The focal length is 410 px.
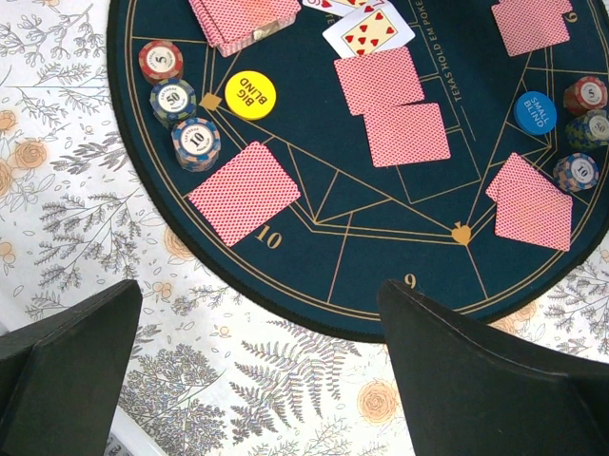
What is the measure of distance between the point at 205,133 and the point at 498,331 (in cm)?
30.8

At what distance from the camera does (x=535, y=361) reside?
0.075 meters

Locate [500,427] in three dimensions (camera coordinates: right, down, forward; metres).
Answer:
(0.035, 0.036, 0.077)

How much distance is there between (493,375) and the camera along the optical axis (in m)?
0.079

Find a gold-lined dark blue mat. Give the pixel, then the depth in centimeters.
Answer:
(300, 142), 41.1 centimeters

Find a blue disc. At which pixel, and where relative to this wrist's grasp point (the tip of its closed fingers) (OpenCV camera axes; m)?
(536,113), offset (0.272, -0.148, 0.330)

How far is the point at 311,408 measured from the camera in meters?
0.376

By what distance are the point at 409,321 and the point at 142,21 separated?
40.5 cm

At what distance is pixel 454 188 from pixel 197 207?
26.6cm

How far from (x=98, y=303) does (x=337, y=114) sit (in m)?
0.356

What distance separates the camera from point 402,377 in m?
0.127

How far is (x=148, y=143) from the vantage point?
374mm

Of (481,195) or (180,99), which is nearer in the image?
(180,99)

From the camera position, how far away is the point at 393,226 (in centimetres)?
42.0

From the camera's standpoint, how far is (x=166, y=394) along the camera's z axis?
347 mm

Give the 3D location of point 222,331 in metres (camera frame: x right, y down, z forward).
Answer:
(-0.075, 0.094, 0.367)

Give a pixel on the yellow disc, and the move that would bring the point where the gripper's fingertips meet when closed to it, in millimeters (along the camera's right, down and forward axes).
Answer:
(250, 95), offset (-38, -151, 253)

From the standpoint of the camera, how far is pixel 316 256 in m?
0.395

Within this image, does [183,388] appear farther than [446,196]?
No

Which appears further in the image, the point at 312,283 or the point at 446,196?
the point at 446,196
